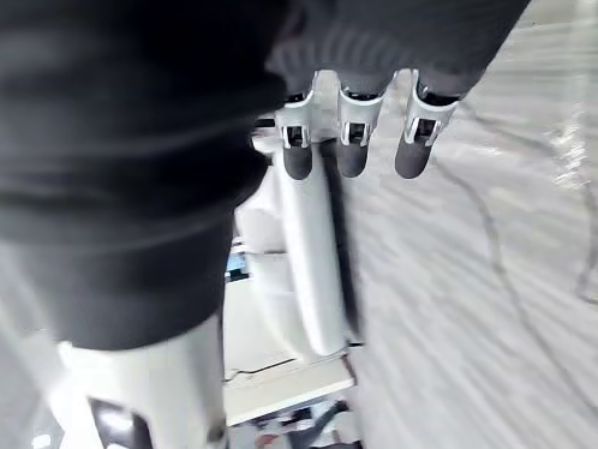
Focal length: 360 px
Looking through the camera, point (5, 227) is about 5.4 cm away.
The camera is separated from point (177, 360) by 7.9 cm.
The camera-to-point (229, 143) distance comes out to 6.3 cm.
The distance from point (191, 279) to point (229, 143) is 2.8 cm.
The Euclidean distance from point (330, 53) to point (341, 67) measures 0.6 cm.
